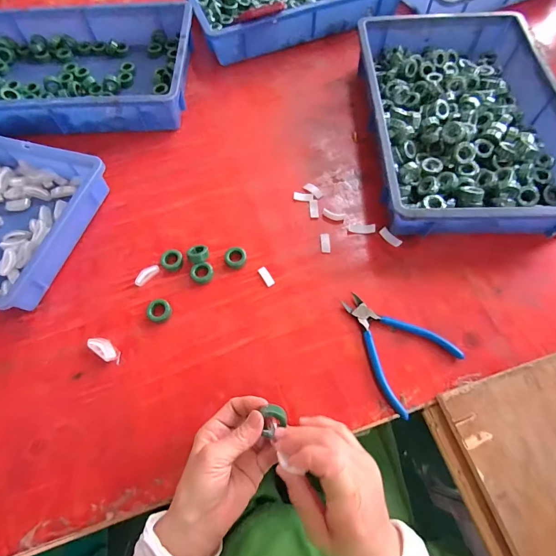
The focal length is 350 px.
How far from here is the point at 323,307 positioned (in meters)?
0.472

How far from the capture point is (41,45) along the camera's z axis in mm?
690

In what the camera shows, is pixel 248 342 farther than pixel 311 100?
No

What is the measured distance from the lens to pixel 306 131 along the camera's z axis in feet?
1.933

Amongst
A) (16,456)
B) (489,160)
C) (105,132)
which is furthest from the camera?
(105,132)

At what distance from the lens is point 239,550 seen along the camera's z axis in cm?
40.1

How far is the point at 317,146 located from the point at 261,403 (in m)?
0.419

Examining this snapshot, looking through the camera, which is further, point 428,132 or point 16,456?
point 428,132

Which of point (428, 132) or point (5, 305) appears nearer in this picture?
point (5, 305)

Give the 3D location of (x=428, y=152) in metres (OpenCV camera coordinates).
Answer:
(0.237, -0.200, 0.543)

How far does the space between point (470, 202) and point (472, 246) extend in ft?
0.209

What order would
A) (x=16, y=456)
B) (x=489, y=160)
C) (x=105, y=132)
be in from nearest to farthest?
(x=16, y=456) → (x=489, y=160) → (x=105, y=132)

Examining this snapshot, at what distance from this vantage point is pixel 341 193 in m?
0.546

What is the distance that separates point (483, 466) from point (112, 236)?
0.553m

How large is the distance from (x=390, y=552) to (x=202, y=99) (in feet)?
2.301

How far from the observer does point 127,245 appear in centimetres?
51.5

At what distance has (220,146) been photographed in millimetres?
594

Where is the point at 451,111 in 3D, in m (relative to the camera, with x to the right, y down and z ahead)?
(0.280, -0.271, 0.551)

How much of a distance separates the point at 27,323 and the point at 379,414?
0.469 meters

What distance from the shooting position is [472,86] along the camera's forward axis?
0.564 m

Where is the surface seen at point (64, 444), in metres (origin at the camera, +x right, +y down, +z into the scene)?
(-0.248, 0.190, 0.414)

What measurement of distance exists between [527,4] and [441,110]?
533 millimetres

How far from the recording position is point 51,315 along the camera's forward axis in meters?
0.476
